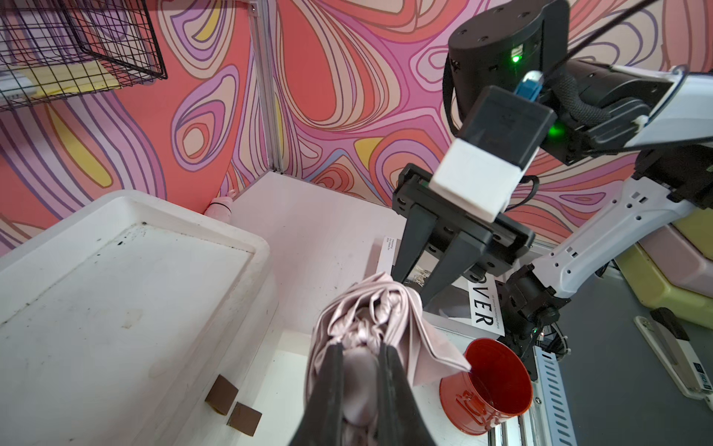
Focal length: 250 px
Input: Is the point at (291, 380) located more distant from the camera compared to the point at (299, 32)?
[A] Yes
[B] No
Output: [B]
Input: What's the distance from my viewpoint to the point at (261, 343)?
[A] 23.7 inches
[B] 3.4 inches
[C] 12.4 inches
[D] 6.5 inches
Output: [C]
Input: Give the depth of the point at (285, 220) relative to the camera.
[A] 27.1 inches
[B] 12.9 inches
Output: [A]
